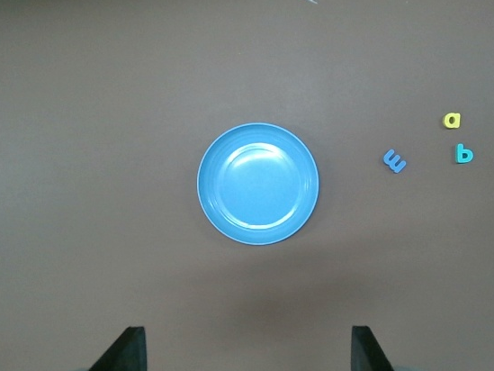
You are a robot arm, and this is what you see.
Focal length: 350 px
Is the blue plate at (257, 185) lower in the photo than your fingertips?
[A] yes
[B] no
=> B
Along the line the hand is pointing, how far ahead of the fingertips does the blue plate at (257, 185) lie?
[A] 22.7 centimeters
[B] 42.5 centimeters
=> B
